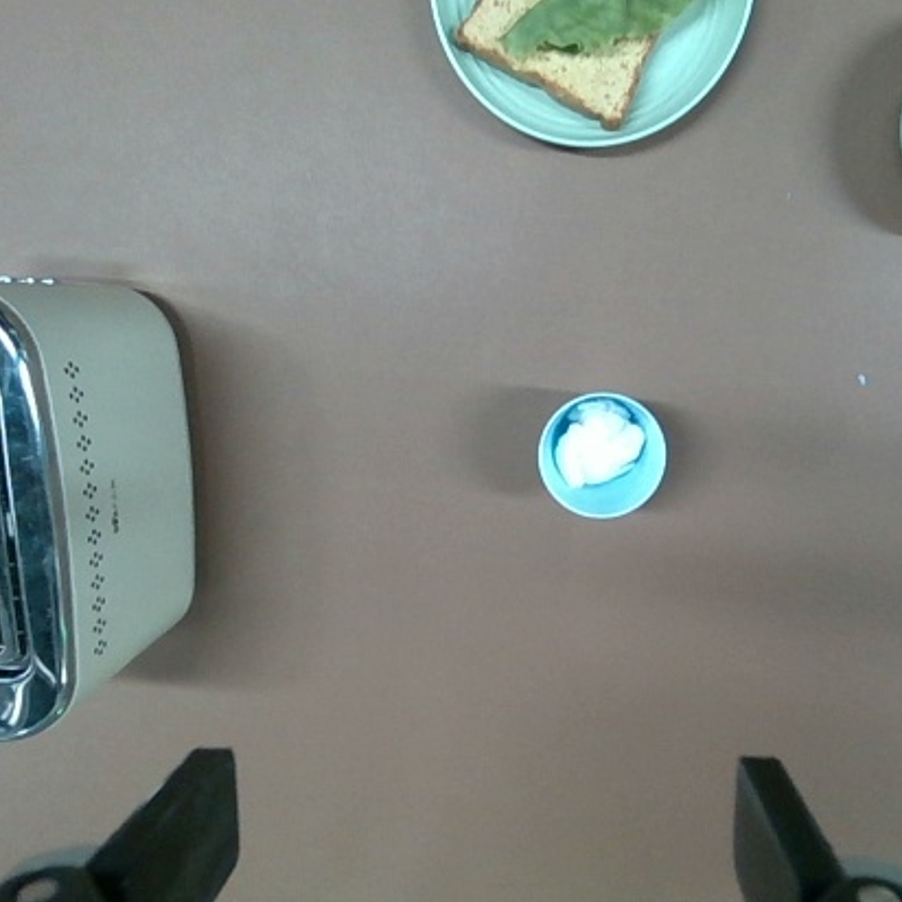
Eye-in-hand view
Question: Measuring sideways from the toaster, which edge of the frame, left or right, could a ruler reach in the shortest distance?
A. left
B. right
Answer: A. left

Question: In a mirrored, selfie-style preview of this shot, which way from the sky-blue cup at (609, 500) is the toaster: right or left?
A. left
B. right
Answer: B. right

Question: Would the centre of the photo get closer to the sky-blue cup if the sky-blue cup were nudged slightly rightward?
A. yes
B. no
Answer: B. no

